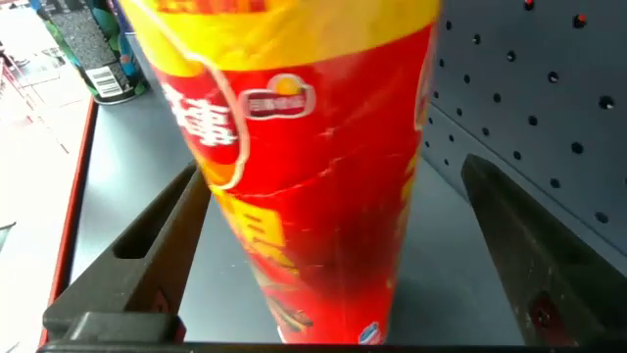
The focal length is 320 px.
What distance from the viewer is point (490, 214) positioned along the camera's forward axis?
0.331 feet

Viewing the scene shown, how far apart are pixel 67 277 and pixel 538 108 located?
30.6cm

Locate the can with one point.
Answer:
[313, 168]

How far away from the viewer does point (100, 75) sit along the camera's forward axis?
36.3 cm

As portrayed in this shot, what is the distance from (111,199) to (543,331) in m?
0.30

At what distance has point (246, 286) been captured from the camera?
0.21 m

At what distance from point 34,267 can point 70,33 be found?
23.9cm

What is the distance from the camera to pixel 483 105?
19.0 cm

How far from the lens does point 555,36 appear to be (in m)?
0.14

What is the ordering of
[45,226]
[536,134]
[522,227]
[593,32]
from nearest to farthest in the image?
1. [522,227]
2. [593,32]
3. [536,134]
4. [45,226]

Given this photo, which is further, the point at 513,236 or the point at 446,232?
the point at 446,232

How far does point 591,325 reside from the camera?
0.06 m

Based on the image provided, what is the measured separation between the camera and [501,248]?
0.10 metres

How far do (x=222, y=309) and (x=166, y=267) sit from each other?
0.13 m

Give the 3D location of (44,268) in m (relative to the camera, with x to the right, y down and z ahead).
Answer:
(-0.191, 0.064, 0.229)

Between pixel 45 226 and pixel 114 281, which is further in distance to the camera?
pixel 45 226

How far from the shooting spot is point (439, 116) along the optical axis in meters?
0.23

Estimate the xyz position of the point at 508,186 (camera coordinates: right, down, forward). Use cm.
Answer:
(6.1, 0.3, 9.8)
